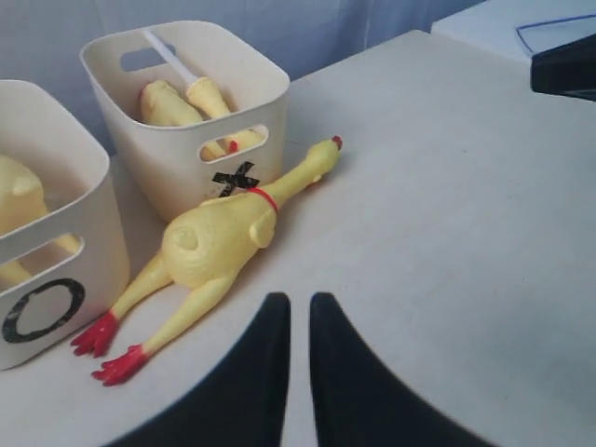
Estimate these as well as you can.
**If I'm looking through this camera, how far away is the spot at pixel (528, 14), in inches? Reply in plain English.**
Its depth is about 39.2 inches.

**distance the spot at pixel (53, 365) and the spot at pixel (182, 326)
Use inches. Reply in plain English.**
~4.4 inches

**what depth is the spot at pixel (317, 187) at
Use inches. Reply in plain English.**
Maybe 22.6 inches.

